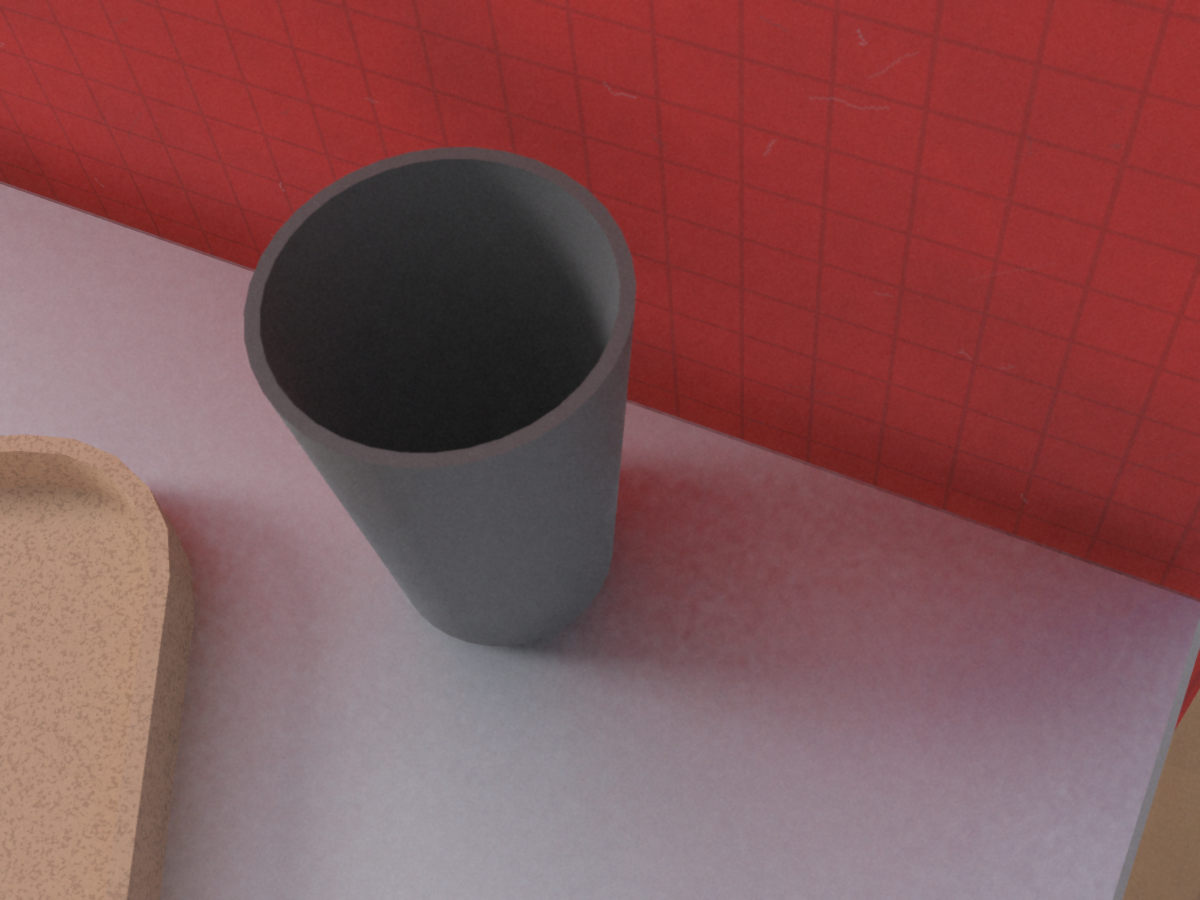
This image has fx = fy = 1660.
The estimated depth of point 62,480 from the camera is 15.7 inches.
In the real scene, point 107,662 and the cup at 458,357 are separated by 4.2 inches, point to point.
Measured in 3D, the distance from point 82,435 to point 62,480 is 0.7 inches.
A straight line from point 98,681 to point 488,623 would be 3.6 inches long.
